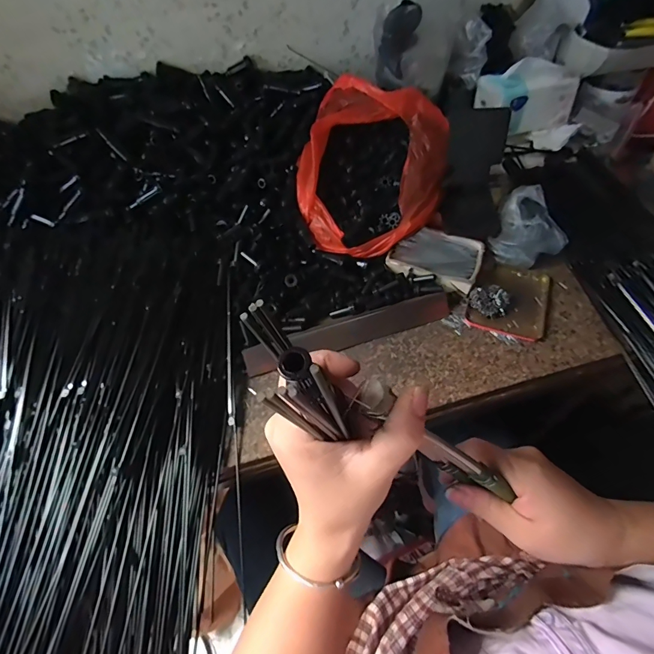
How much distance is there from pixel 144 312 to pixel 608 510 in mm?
500

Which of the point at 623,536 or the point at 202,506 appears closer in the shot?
the point at 623,536

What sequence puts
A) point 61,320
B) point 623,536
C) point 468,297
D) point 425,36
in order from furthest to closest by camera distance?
point 425,36 > point 468,297 > point 61,320 > point 623,536

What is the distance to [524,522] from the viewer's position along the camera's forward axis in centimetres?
26.1

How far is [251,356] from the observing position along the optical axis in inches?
20.91

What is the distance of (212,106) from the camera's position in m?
0.69

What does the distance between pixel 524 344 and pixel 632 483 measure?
0.683 ft

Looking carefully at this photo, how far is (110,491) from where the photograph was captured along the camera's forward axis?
1.344 feet

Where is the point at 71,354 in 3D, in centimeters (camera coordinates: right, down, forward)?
(-29.9, 3.3, 47.0)

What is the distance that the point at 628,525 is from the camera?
264mm

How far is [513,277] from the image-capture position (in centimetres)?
59.3

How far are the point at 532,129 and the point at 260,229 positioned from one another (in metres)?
0.53

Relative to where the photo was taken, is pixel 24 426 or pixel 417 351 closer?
pixel 24 426

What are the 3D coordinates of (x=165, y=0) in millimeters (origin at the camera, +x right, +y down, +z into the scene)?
(-253, -512, 630)

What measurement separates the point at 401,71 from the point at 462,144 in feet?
0.72

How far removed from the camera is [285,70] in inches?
29.53

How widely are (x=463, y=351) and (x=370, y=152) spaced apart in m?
0.34

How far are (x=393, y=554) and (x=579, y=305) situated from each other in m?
0.82

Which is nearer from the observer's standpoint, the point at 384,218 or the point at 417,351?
the point at 417,351

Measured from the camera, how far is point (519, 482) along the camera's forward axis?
258 millimetres

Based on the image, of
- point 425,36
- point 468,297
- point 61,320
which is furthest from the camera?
point 425,36

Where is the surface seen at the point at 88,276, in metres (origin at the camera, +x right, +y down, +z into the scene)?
(-0.307, -0.065, 0.518)

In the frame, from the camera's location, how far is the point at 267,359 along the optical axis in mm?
531
